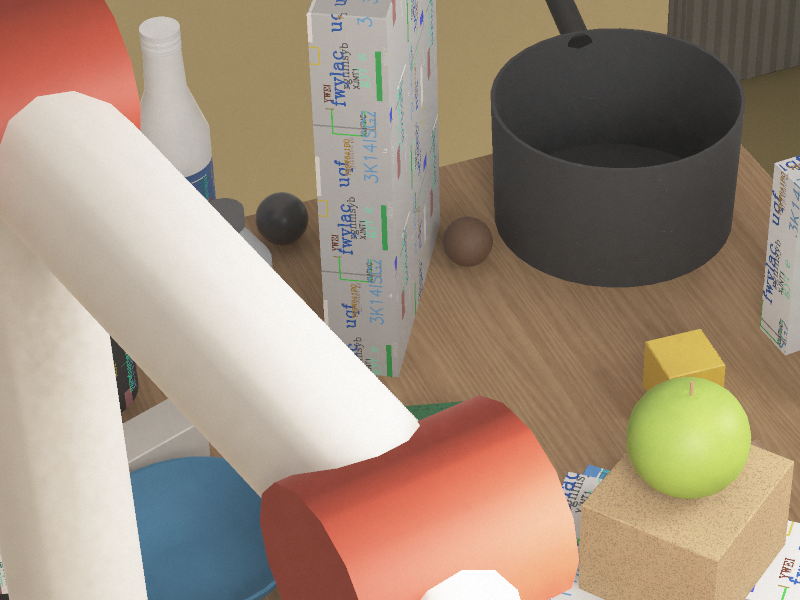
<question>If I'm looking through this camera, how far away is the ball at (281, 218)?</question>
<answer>Around 190 centimetres.</answer>
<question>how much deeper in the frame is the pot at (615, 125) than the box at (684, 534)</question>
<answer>My estimate is 54 centimetres.</answer>
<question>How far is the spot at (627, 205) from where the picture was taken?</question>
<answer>Depth: 182 centimetres.</answer>
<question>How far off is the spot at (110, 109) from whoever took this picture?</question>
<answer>Roughly 105 centimetres from the viewpoint.</answer>
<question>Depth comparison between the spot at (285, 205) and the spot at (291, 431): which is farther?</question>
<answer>the spot at (285, 205)</answer>
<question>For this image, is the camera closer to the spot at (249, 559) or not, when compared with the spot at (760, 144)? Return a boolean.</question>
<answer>true</answer>
